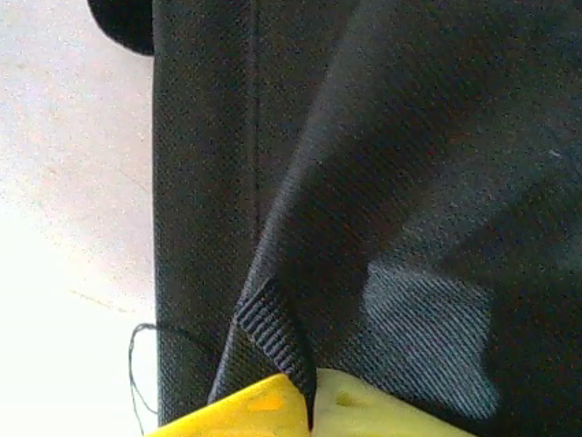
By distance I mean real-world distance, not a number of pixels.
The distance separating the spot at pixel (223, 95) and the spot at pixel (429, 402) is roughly 79 mm.
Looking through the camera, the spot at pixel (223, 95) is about 126 mm away.
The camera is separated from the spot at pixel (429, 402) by 92 mm.
